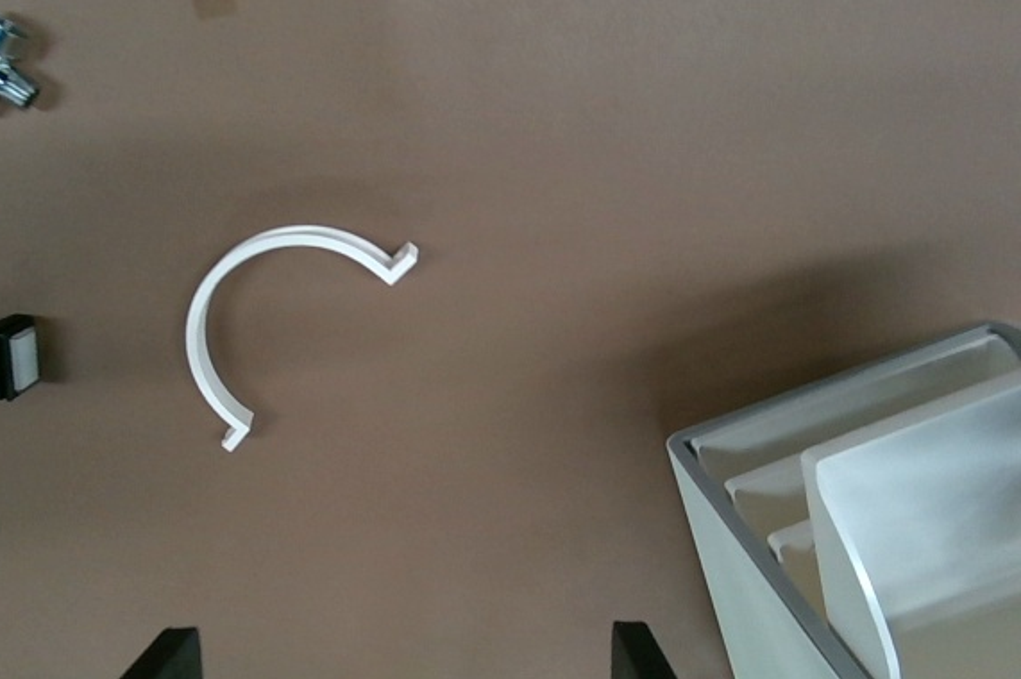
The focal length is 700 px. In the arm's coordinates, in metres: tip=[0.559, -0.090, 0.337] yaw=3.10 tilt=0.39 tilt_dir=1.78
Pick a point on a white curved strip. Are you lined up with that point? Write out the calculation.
White curved strip: pixel (387, 265)
Going straight down, the gripper lands at: (385, 246)
Offset right in the image ≈ 0.000 m
Offset up in the image ≈ -0.009 m
Image right, in the arm's axes = (cos(yaw), sin(yaw)) = (cos(3.10), sin(3.10)) = (-0.999, 0.042)
Image up, in the arm's axes = (-sin(yaw), cos(yaw)) = (-0.042, -0.999)
Move = offset right × image right + offset up × image up = 0.000 × (-0.999, 0.042) + (-0.009) × (-0.042, -0.999) = (0.000, 0.009) m
Goal = tip + move = (0.559, -0.090) + (0.000, 0.009) = (0.559, -0.081) m
Length of the move = √(0.000² + 0.009²) = 0.009 m
Lined up (within 0.02 m)? 0.009 < 0.02, so yes
